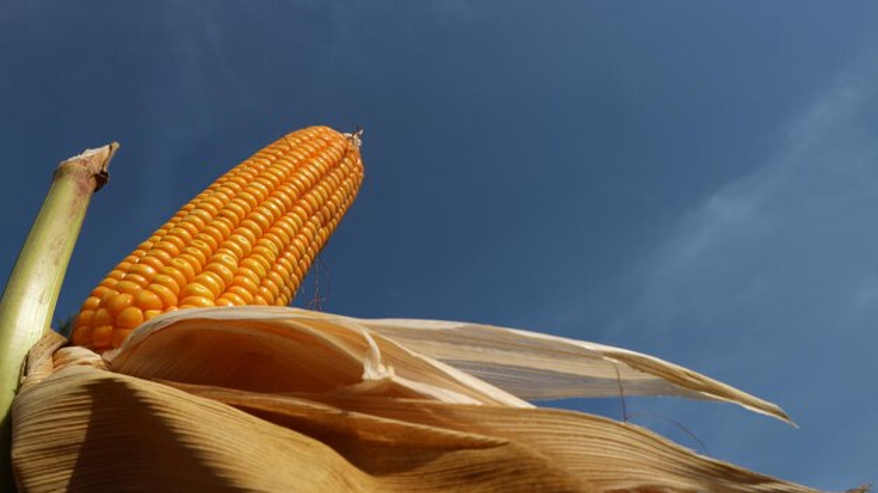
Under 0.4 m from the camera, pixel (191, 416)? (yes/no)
yes
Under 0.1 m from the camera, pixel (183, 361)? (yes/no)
no
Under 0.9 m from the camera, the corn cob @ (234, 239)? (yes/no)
yes
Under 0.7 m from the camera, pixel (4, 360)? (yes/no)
yes
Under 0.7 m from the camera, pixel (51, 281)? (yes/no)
yes
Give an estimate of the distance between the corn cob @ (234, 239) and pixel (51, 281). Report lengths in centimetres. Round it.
10 cm or so.
